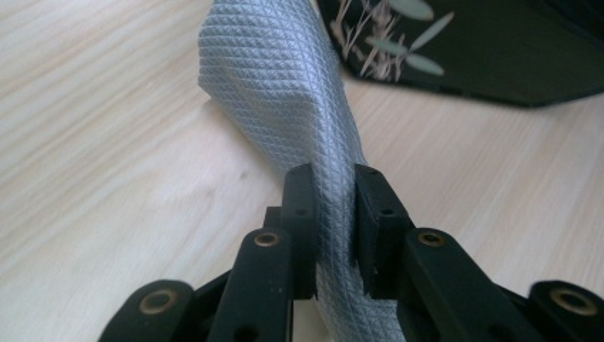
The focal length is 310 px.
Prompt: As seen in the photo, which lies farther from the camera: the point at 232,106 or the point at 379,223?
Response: the point at 232,106

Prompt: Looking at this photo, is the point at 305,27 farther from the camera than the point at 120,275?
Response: no

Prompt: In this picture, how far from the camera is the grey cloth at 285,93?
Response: about 86 millimetres

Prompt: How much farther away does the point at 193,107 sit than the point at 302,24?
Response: about 47 millimetres

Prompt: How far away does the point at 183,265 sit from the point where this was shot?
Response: about 114 millimetres

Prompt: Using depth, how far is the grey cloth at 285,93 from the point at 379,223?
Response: about 43 millimetres

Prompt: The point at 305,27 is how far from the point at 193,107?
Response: about 68 millimetres

